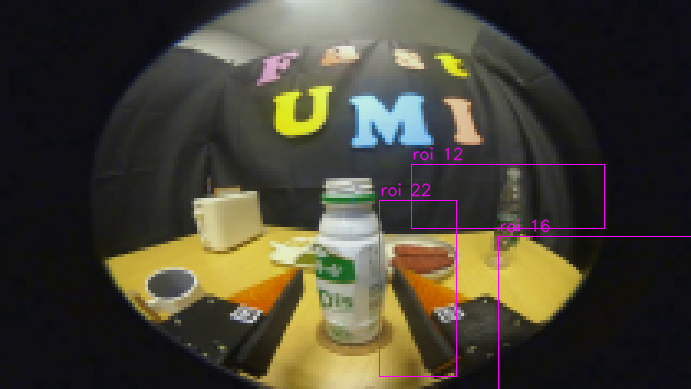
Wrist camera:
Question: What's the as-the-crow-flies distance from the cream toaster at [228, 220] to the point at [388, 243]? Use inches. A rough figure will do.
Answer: 19

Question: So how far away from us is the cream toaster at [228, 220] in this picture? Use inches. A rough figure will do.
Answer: 18

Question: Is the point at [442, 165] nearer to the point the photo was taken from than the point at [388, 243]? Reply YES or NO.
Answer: NO

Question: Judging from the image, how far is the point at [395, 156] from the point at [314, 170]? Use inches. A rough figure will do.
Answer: 15

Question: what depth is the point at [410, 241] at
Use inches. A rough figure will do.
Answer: 16

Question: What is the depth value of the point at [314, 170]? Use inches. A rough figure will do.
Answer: 32

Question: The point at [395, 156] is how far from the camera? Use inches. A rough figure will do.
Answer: 28

